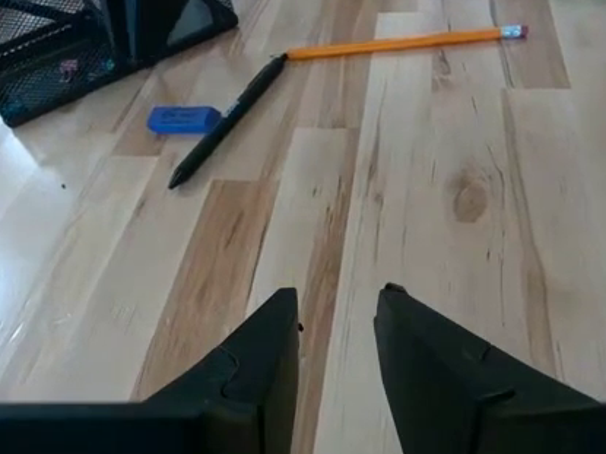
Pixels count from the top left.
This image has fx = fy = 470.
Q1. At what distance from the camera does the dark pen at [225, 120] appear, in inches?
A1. Its depth is about 12.4 in.

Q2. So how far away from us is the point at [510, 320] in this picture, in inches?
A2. Around 8.3 in.

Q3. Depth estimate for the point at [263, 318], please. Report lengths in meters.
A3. 0.087 m, roughly.

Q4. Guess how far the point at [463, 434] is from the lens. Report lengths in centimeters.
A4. Roughly 6.4 cm.

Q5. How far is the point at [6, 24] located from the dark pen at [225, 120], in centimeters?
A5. Best guess: 20.8 cm.

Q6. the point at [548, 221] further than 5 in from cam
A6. yes

